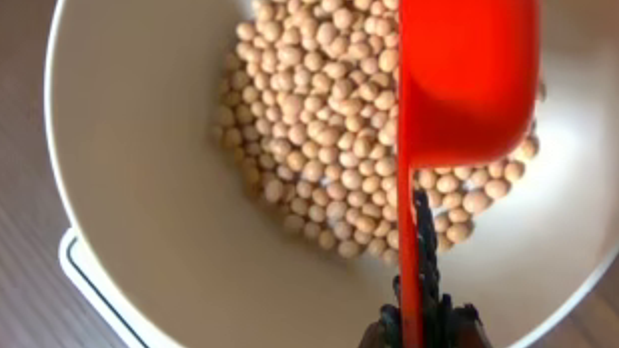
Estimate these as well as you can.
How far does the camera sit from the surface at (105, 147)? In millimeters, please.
205 millimeters.
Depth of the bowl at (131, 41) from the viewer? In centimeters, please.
21.1 centimeters.
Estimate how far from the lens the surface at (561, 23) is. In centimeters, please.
19.3 centimeters.
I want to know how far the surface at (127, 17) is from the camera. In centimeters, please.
20.8 centimeters.
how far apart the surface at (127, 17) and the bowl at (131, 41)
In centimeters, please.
0.8 centimeters.
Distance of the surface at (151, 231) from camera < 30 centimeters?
Yes.
